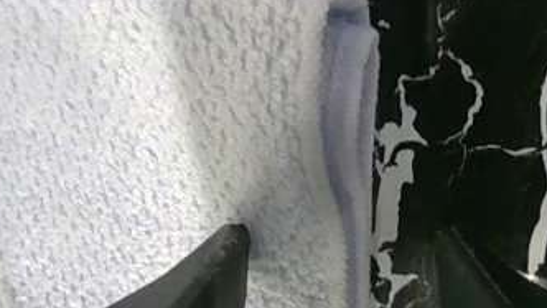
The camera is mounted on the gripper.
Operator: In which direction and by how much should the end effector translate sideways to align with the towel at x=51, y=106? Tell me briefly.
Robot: From here, 6.7 cm left.
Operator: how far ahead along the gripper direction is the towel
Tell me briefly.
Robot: About 2.4 cm, forward only.
